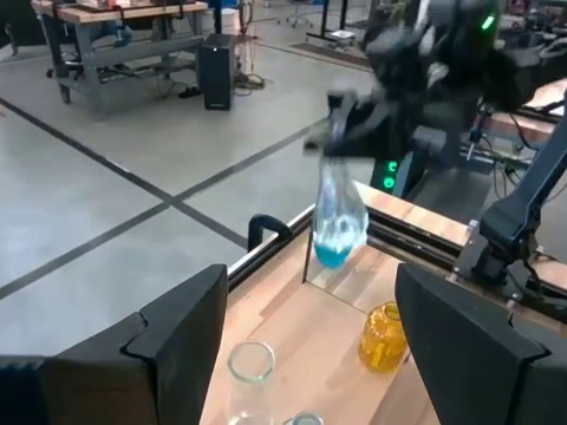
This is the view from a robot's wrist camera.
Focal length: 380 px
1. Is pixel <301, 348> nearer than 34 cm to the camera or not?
nope
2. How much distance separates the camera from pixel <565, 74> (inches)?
18 in.
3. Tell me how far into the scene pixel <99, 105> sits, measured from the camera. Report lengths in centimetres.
The camera is 342 cm from pixel <99, 105>.
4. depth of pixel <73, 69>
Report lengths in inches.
Roughly 141 in.
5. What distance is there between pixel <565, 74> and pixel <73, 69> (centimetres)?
That's roughly 406 cm.
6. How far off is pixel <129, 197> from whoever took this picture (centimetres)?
Estimated at 244 cm.
